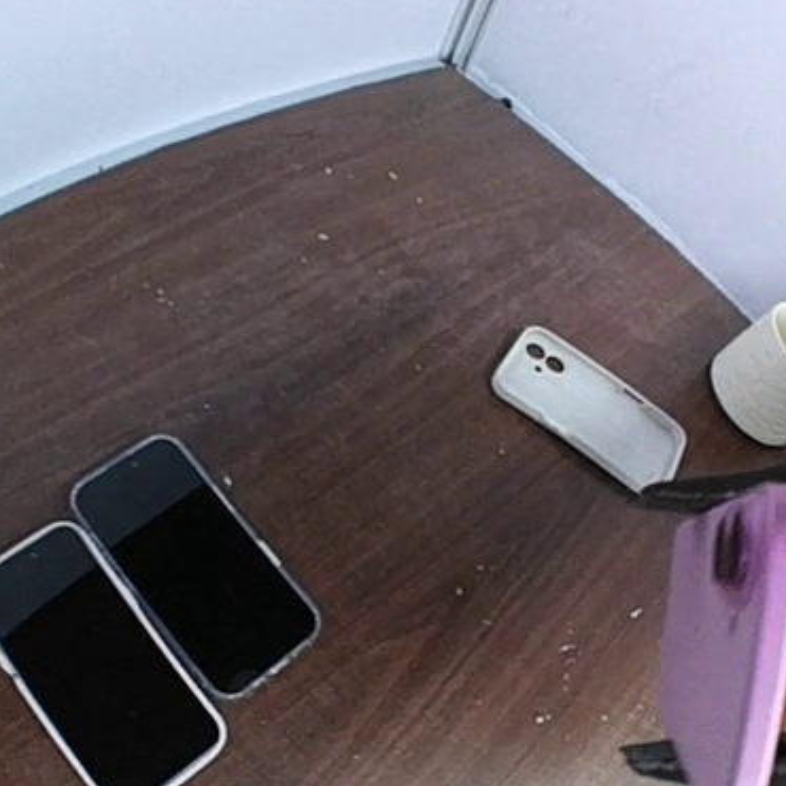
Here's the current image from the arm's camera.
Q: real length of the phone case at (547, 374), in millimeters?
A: approx. 153 mm
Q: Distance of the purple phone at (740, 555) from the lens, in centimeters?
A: approx. 13.8 cm
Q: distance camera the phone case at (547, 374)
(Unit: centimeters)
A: approx. 51.9 cm
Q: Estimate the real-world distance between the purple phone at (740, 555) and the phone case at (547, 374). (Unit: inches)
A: approx. 15.6 in
